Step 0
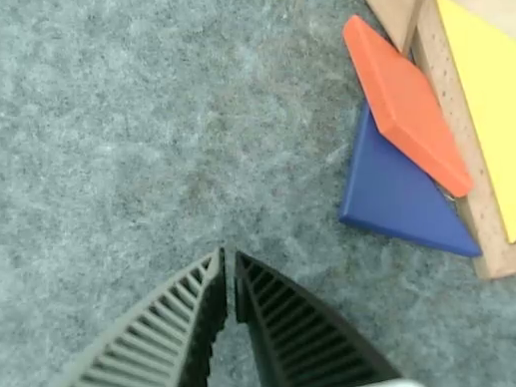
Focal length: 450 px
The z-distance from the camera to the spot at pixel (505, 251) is 144 millimeters.
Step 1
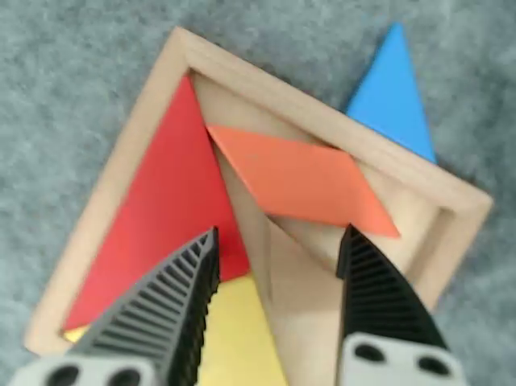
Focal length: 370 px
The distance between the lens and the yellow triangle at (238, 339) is 121 millimeters.
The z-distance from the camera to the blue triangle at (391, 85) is 107 millimeters.
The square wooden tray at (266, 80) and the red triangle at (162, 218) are 53 millimeters apart.
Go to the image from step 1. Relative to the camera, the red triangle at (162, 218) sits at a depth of 116 millimeters.
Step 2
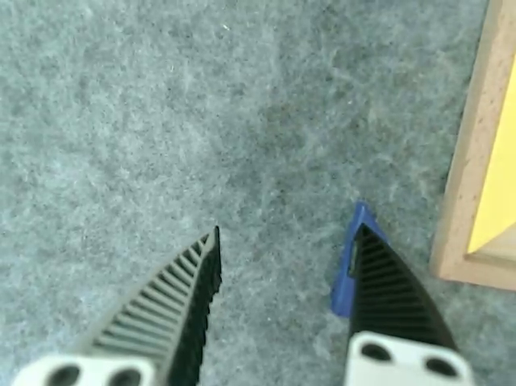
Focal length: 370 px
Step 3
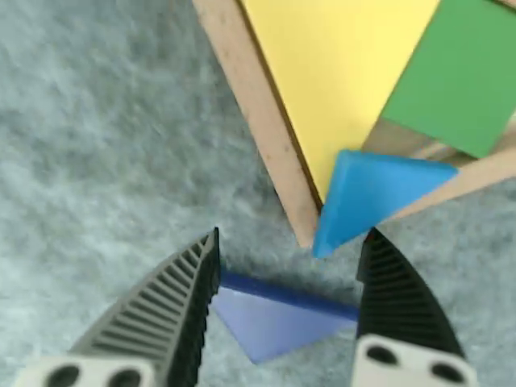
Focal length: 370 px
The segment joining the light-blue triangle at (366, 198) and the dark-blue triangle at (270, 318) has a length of 59 millimeters.
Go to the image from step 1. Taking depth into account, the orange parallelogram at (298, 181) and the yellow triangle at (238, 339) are 56 millimeters apart.
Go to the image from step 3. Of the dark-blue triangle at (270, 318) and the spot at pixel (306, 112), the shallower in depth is the spot at pixel (306, 112).
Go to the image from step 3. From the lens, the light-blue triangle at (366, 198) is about 97 millimeters away.
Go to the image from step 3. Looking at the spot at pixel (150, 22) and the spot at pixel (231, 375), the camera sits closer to the spot at pixel (150, 22).
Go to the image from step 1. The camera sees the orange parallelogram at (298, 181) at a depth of 111 millimeters.
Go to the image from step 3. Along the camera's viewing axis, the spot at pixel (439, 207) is 120 millimeters out.
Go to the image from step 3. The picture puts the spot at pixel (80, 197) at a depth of 118 millimeters.
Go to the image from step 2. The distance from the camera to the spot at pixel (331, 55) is 140 millimeters.
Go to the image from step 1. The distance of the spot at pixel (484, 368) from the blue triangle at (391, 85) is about 104 millimeters.
